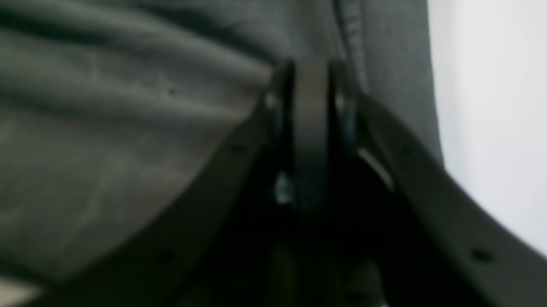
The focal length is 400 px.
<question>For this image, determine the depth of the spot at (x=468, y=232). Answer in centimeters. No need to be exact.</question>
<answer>6cm.</answer>
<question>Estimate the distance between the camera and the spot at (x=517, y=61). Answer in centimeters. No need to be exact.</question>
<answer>11cm.</answer>
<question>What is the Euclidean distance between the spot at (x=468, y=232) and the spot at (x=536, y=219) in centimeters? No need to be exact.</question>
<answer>7cm.</answer>
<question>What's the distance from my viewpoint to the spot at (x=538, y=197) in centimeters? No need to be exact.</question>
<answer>11cm.</answer>
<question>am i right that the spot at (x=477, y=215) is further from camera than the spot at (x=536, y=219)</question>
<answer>No.</answer>
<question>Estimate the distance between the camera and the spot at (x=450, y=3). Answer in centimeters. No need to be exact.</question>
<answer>12cm.</answer>
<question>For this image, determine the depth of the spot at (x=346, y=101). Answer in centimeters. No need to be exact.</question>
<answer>9cm.</answer>
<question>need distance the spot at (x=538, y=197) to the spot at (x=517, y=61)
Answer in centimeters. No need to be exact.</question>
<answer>4cm.</answer>
